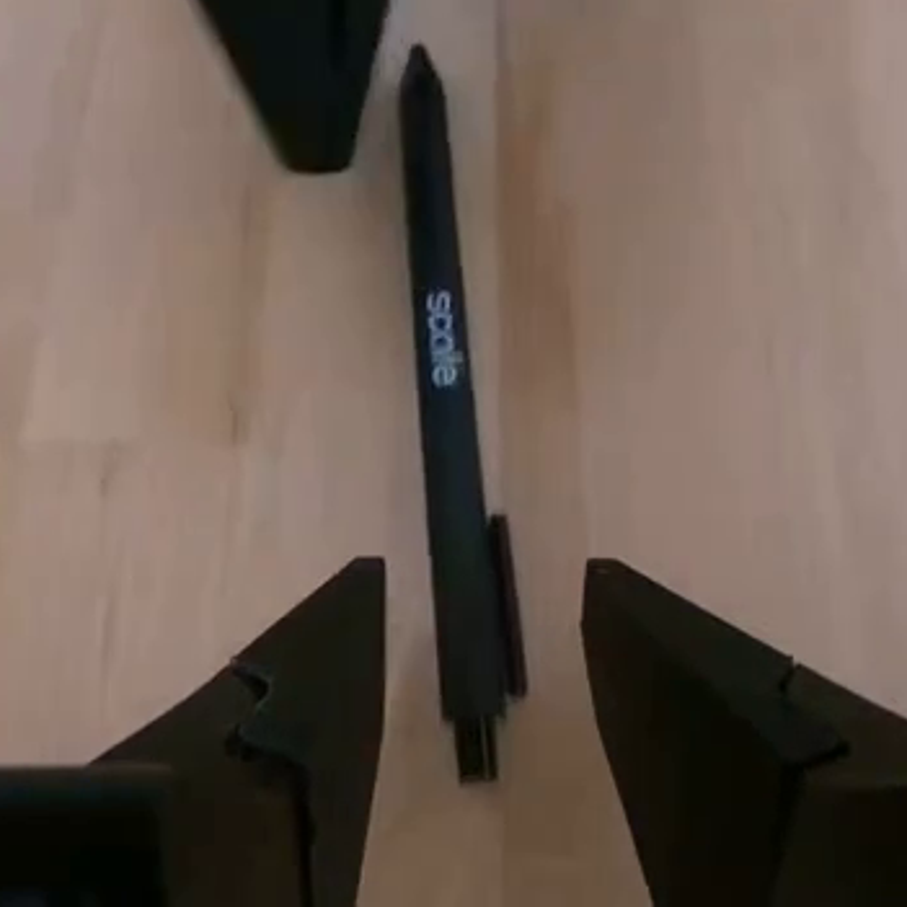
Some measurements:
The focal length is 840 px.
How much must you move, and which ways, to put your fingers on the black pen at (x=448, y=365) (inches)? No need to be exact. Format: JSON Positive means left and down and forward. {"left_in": 0, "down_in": -1, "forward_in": 2}
